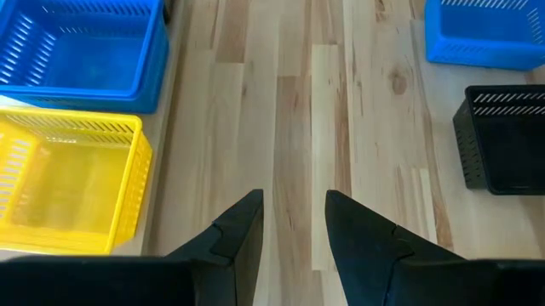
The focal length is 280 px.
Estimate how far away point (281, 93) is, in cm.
34.7
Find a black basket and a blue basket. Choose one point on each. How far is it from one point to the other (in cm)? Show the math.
Black basket: pixel (498, 120), depth: about 32.8 cm
Blue basket: pixel (485, 33), depth: about 36.3 cm
Gap in the image plane: about 12.1 cm
Depth gap = 36.3 - 32.8 = 3.5 cm
Distance = sqrt(gap in the image plane^2 + depth gap^2) = sqrt(12.1^2 + 3.5^2) = 12.6 cm
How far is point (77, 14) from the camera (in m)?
0.299
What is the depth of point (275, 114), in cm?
33.9
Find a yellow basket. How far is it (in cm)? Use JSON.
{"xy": [77, 153], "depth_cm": 29.1}
